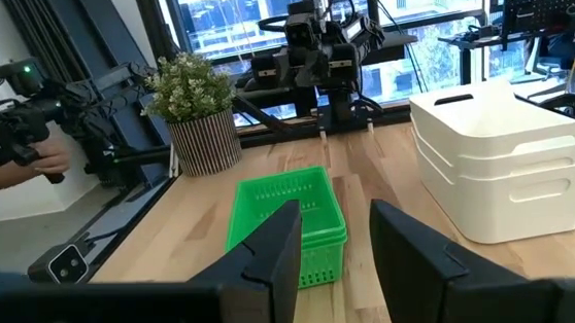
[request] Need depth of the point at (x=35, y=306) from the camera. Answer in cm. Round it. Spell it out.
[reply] four centimetres
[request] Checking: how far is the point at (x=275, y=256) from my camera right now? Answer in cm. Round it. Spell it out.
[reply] seven centimetres
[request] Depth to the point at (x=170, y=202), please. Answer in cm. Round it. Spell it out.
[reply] fifty-eight centimetres
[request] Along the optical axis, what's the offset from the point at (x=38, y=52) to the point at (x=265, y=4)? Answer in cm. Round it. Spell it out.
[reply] thirty-eight centimetres
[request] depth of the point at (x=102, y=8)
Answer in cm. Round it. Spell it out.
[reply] two hundred sixty-one centimetres
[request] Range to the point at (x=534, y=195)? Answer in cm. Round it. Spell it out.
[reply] thirty-one centimetres
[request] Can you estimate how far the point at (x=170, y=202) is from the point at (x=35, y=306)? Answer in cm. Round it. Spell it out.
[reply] fifty-eight centimetres
